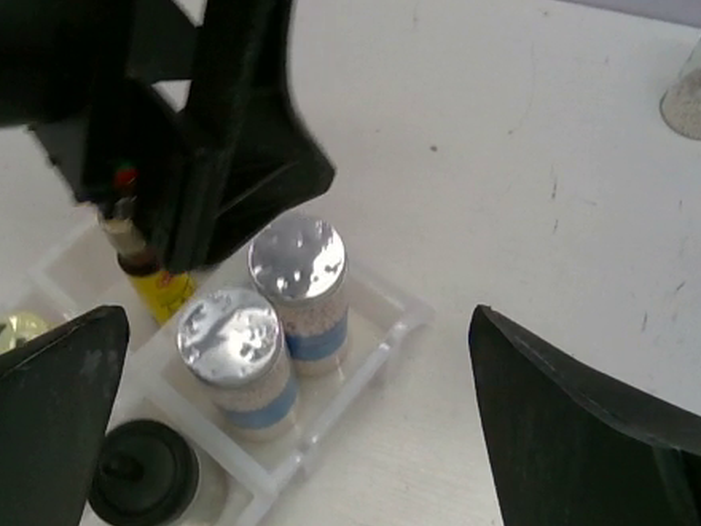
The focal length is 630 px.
Looking at pixel column 282, row 287 and pixel column 266, row 153, the camera sits closer to pixel column 266, row 153.
Looking at pixel column 263, row 292 and pixel column 48, row 421, the camera sits closer to pixel column 48, row 421.
Looking at pixel column 78, row 198 and pixel column 547, row 72, the camera sits closer to pixel column 78, row 198.
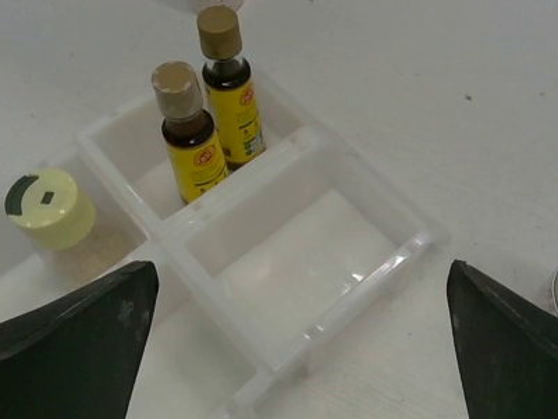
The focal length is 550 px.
Looking at pixel column 31, row 100 and pixel column 441, row 334, the camera sits closer to pixel column 441, row 334.
Looking at pixel column 432, row 106 and pixel column 142, row 411, the camera sits closer to pixel column 142, row 411.
Looking at pixel column 273, row 112 and pixel column 256, row 167, the camera sits closer to pixel column 256, row 167.
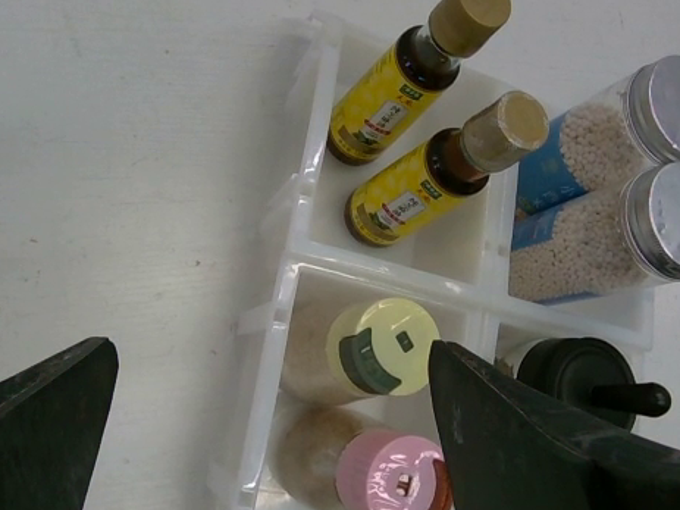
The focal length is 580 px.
Looking at pixel column 149, row 268 and pixel column 671, row 191, the camera sits closer to pixel column 671, row 191.
Looking at pixel column 573, row 33 and pixel column 671, row 180, the camera sits closer to pixel column 671, row 180.
Looking at pixel column 99, row 378 and pixel column 623, row 166, the camera sits closer to pixel column 99, row 378.
